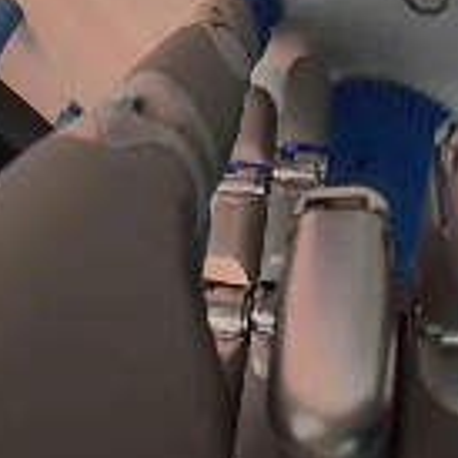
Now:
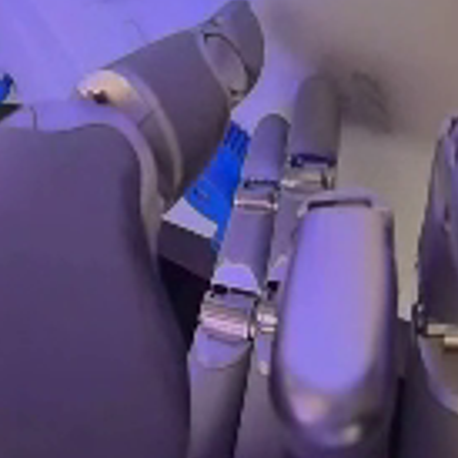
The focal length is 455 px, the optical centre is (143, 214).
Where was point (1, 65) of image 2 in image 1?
[62, 90]
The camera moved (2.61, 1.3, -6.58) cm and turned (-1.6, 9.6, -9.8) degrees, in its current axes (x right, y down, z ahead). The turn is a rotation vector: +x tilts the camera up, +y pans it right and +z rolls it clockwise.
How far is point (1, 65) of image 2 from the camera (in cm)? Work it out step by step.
Same point in image 1: (62, 90)
Lens distortion: too large to triangulate
Estimated depth ≈ 30.5 cm
